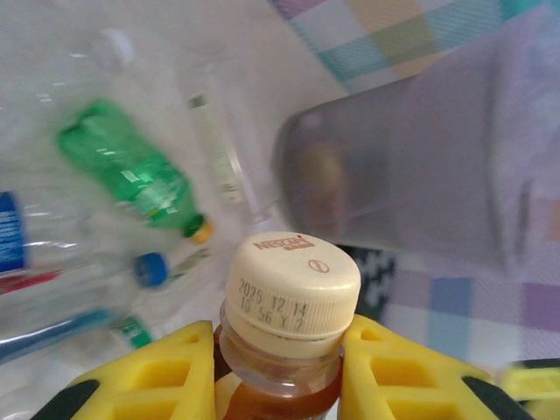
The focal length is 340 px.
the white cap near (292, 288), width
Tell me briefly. Best guess: 0.030 metres.
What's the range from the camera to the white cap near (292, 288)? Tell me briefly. About 0.070 metres.
